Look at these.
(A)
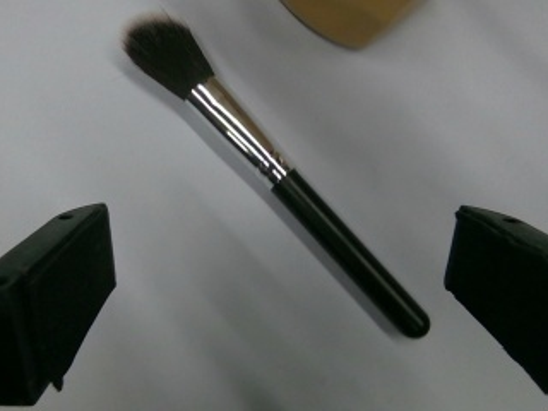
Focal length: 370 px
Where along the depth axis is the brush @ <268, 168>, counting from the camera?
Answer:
5.4 in
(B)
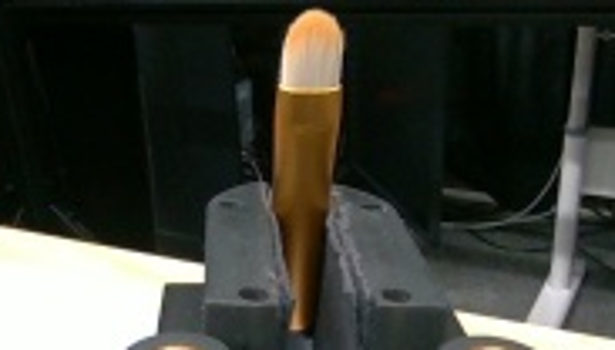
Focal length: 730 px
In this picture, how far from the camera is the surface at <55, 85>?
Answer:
58.3 in
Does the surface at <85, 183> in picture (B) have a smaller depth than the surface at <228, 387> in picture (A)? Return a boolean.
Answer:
false
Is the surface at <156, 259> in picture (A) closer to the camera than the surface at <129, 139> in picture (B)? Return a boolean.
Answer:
true
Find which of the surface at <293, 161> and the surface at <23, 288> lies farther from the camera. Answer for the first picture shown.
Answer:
the surface at <293, 161>
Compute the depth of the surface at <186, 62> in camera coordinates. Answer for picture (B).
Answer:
59.0 in
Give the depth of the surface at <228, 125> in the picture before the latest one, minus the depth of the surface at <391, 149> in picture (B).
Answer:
-66.9 in
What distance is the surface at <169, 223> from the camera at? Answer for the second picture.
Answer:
61.2 in
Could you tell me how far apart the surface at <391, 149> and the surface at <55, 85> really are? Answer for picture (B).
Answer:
32.2 in
